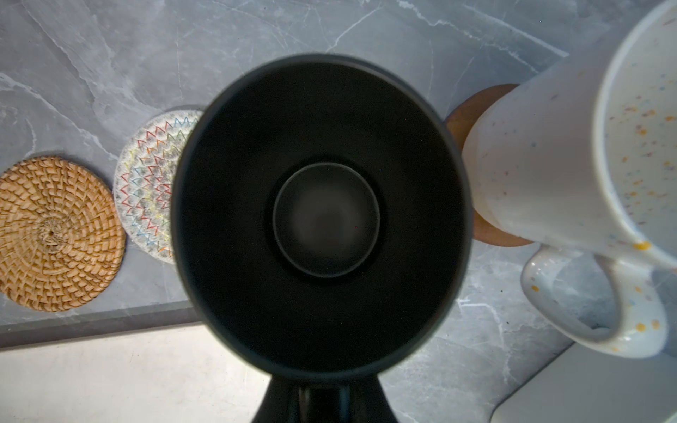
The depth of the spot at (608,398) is 147 mm.
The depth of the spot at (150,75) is 180 mm.
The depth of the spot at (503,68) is 180 mm.
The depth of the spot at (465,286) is 183 mm.
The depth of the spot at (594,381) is 158 mm.
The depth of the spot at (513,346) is 184 mm.
